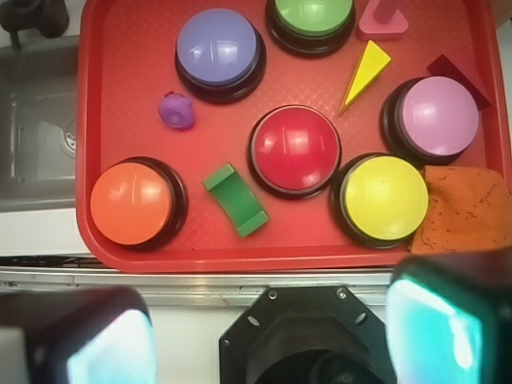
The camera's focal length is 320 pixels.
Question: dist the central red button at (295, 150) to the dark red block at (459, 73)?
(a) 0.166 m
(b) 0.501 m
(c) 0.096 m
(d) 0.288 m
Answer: (a)

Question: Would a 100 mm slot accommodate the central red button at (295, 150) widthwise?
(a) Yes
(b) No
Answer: (a)

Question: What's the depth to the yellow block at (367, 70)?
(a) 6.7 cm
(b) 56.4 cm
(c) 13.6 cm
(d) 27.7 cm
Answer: (d)

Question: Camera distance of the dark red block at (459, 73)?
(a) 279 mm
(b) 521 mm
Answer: (a)

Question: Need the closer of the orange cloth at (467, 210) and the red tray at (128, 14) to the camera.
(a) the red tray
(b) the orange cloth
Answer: (b)

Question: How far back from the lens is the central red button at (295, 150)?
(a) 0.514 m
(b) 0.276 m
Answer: (b)

